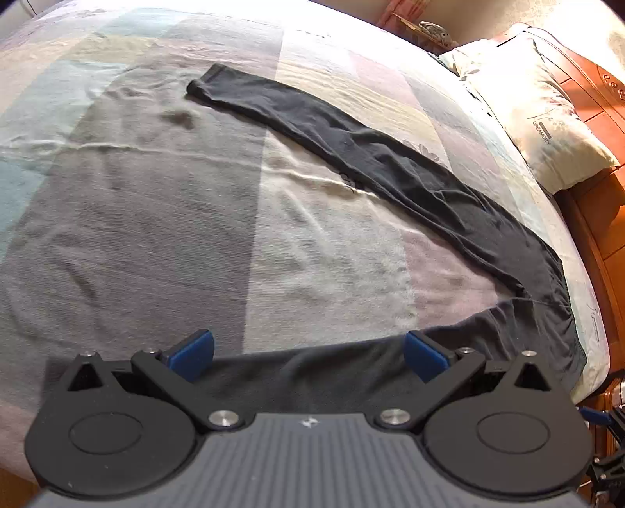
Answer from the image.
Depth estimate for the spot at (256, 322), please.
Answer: About 22.5 centimeters.
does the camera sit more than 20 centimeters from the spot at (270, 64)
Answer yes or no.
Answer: Yes
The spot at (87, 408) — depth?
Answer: It's 5.0 centimeters away.
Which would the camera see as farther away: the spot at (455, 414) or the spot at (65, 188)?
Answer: The spot at (65, 188).
